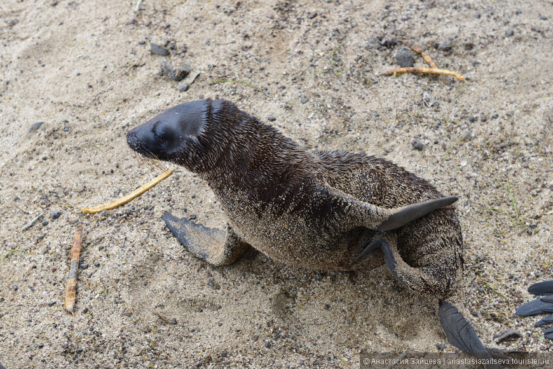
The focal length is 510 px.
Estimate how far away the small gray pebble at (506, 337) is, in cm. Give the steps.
Edges: (493, 339), (519, 332)
Physical size ≈ 20.6 cm
Size in pixels = √((519 − 493)² + (339 − 332)²) = 27 px
Depth = focal length × physical size / size in pixels = 510 × 20.6 / 27 = 389.1 cm
